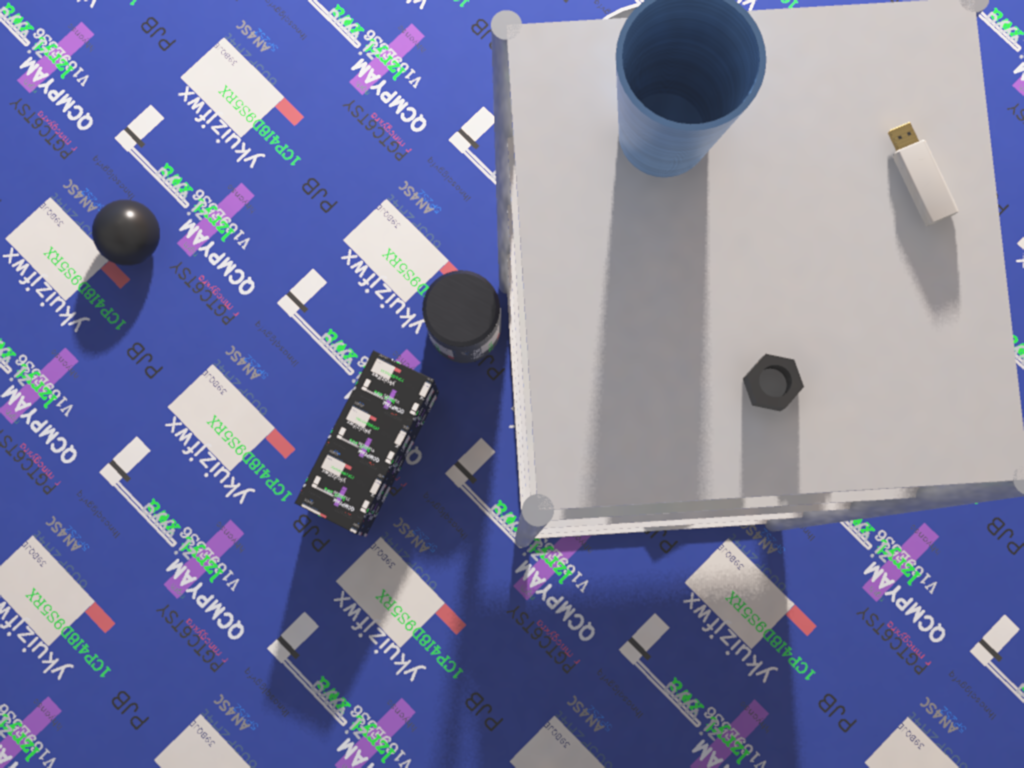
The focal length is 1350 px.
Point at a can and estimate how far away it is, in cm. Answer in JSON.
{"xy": [462, 316], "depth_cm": 127.6}
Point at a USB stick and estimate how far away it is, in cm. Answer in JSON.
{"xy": [922, 175], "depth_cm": 70.5}
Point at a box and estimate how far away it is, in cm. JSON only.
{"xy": [368, 444], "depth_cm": 127.4}
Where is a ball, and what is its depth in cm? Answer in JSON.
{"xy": [126, 232], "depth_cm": 133.3}
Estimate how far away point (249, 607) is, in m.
1.35
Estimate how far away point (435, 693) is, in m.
1.34
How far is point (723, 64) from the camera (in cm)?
65.7
